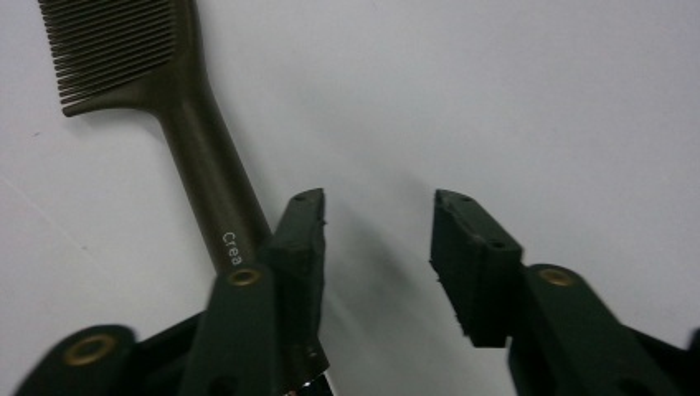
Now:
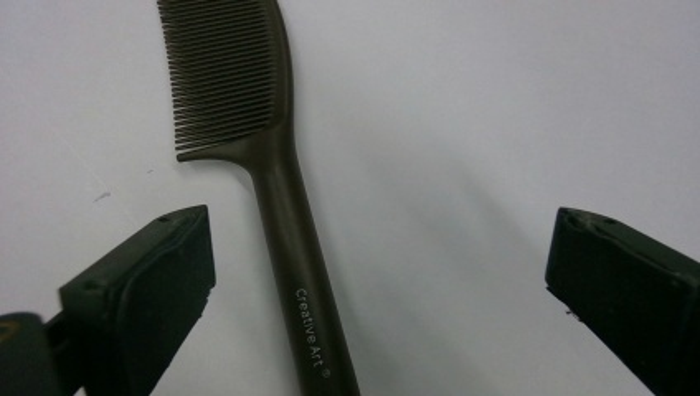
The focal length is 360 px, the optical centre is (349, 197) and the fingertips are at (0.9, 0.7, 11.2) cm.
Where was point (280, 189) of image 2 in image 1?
[189, 124]
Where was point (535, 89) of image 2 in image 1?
out of view
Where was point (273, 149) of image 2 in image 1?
[178, 81]
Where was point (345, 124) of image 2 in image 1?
[268, 56]
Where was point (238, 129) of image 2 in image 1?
[134, 71]
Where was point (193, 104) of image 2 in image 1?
[78, 51]
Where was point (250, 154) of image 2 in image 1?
[151, 94]
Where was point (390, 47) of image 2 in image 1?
out of view
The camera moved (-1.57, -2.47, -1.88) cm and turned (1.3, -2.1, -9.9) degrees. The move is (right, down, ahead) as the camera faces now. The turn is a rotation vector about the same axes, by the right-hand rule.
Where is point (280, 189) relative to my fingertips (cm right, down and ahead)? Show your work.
In image 1: (189, 124)
Lens distortion: small
With the camera's turn undone = (189, 124) rotated by (-1.3, 2.1, 9.9) degrees = (219, 109)
Parallax in y = 109 - 189 = -80 px
Pixels from centre = 109 - 197 = -88 px
Depth = (focal length × move down - pixels from centre × move ahead) / parallax = (360 × (-2.47) - (-88) × (-1.88)) / (-80) = (-889.2 - 165.44) / (-80) = -1054.64 / (-80) = 13.2 cm
Right of the camera = (x - centre x) × depth / focal length = (280 - 349) × 13.2 / 360 = -2.5 cm
Down from the camera = (y - centre y) × depth / focal length = (189 - 197) × 13.2 / 360 = -0.3 cm
From the fingertips = (right, down, depth) - fingertips = (-2.5, -0.3, 13.2) - (0.9, 0.7, 11.2) = (-3.4, -1.0, 2.0) cm
Is that point where the fingertips would close? no
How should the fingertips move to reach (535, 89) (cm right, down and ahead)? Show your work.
In image 1: out of view, so can't triangulate
Depth ≈ 17.9 cm
Right of the camera = (x - centre x) × depth / focal length = (535 - 349) × 17.9 / 360 = 9.2 cm
Down from the camera = (y - centre y) × depth / focal length = (89 - 197) × 17.9 / 360 = -5.4 cm
From the fingertips = (right, down, depth) - fingertips = (9.2, -5.4, 17.9) - (0.9, 0.7, 11.2) = (8.3, -6.1, 6.7) cm
Is that point where the fingertips would close? no
